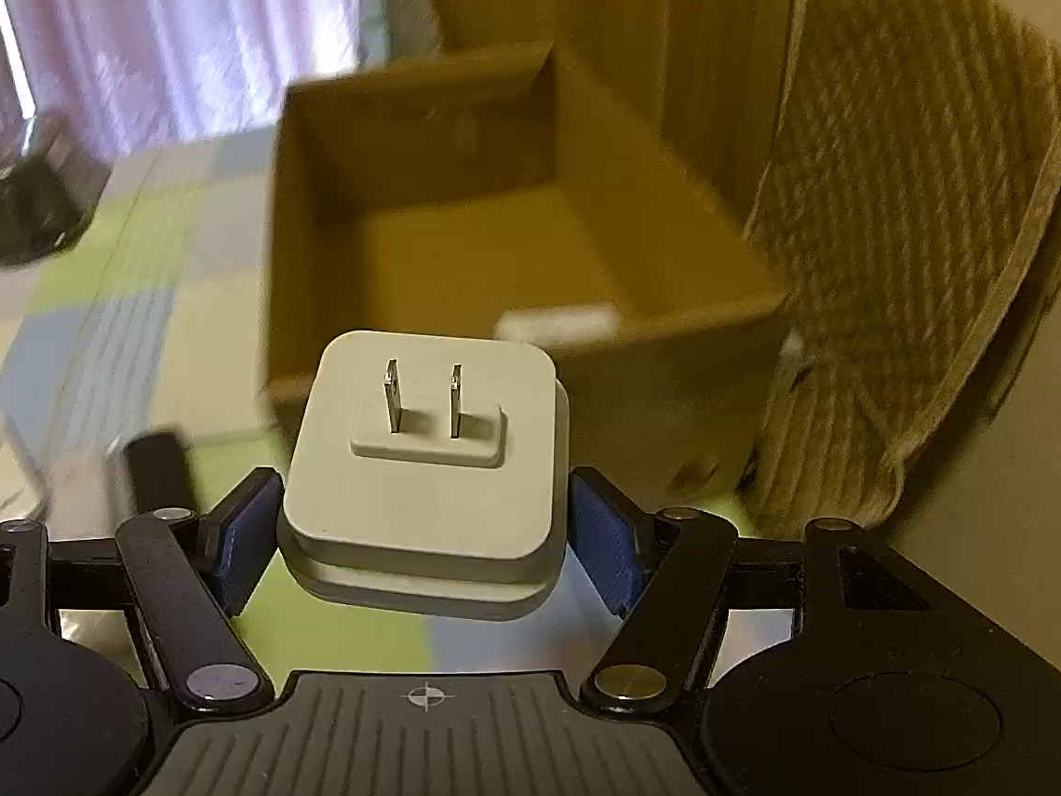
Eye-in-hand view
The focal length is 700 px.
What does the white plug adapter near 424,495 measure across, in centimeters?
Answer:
5.0 cm.
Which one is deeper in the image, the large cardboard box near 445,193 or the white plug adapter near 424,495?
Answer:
The large cardboard box.
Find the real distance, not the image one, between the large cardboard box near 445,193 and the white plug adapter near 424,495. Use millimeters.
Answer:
468 mm.
